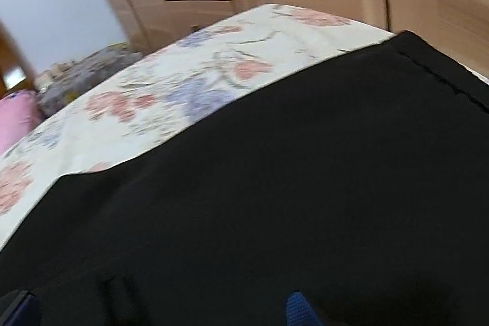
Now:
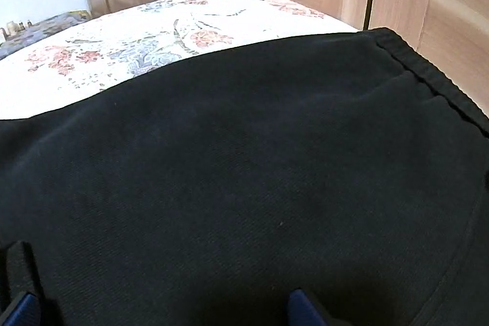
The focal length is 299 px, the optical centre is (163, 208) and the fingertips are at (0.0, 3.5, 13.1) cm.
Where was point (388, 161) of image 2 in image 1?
[414, 169]
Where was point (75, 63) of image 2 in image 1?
[133, 109]
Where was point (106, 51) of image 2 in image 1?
[160, 94]
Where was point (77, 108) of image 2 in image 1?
[150, 156]
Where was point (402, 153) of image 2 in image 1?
[426, 159]
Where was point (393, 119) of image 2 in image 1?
[417, 127]
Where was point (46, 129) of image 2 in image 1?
[124, 178]
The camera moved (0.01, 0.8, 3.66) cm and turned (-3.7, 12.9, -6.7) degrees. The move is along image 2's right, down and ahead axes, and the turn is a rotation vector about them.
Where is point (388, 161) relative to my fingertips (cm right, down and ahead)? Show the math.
Same point in image 1: (414, 169)
Lens distortion: too large to triangulate
Depth ≈ 14.1 cm
Right of the camera ≈ 13.6 cm
Down from the camera ≈ -2.9 cm
From the fingertips = (right, down, depth) − fingertips = (13.6, -2.9, 14.1) − (0.0, 3.5, 13.1) = (13.6, -6.4, 1.0) cm
Is that point where the fingertips would close? no
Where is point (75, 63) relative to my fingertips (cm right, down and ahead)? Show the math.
Same point in image 1: (133, 109)
Lens distortion: too large to triangulate
Depth ≈ 28.3 cm
Right of the camera ≈ -9.5 cm
Down from the camera ≈ -15.6 cm
From the fingertips = (right, down, depth) − fingertips = (-9.5, -15.6, 28.3) − (0.0, 3.5, 13.1) = (-9.5, -19.1, 15.2) cm
Is that point where the fingertips would close? no
